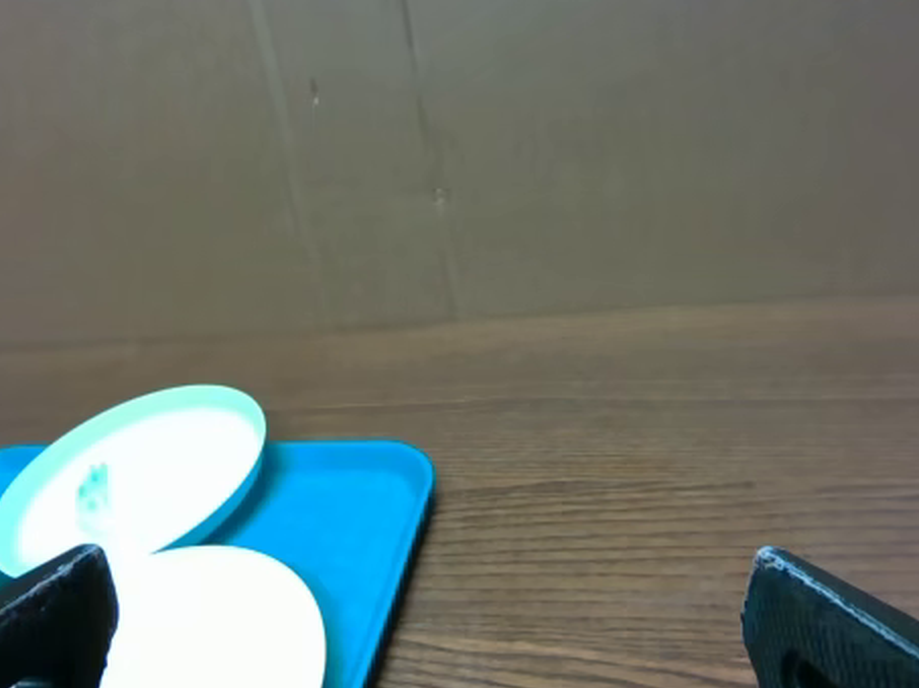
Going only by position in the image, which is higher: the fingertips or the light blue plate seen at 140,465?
the light blue plate seen at 140,465
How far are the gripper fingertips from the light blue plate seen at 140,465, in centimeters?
44.6 cm
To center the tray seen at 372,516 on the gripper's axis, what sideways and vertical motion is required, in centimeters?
left by 3.5 cm, down by 19.2 cm
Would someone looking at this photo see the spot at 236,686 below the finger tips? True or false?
true
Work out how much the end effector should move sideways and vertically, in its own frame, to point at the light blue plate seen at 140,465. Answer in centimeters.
left by 21.3 cm, down by 21.4 cm
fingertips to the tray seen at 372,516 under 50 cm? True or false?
true
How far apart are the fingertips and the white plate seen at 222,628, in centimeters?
28.3 cm
